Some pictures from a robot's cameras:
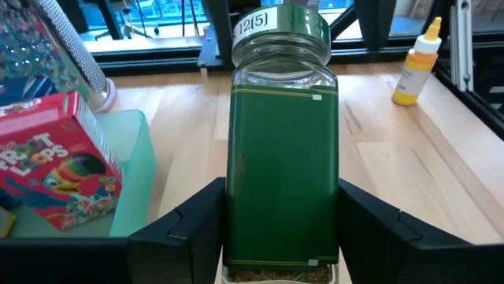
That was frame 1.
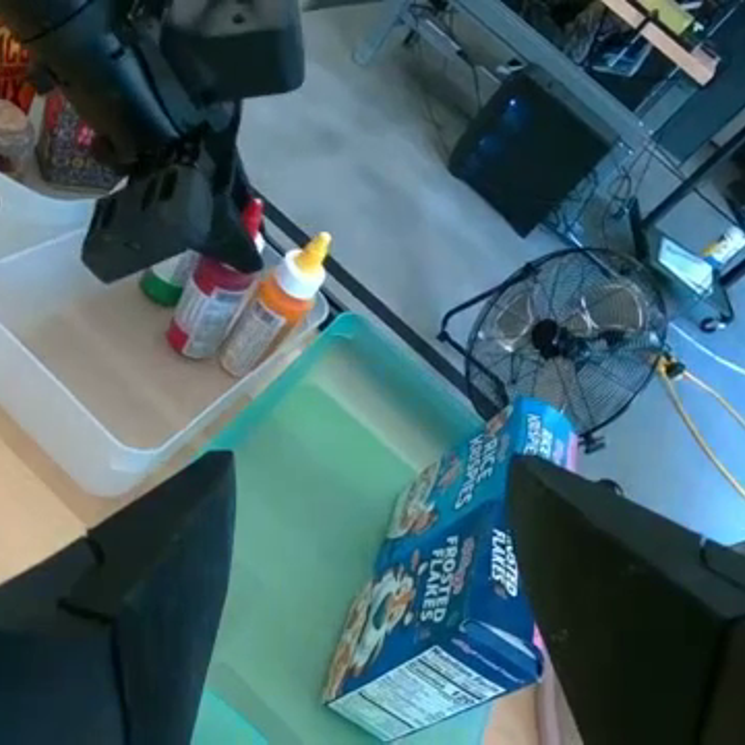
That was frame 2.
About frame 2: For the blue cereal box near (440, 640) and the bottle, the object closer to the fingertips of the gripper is the blue cereal box.
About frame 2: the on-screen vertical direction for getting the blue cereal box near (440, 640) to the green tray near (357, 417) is up
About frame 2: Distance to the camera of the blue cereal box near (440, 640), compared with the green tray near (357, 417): closer.
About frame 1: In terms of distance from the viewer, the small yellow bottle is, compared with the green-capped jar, farther.
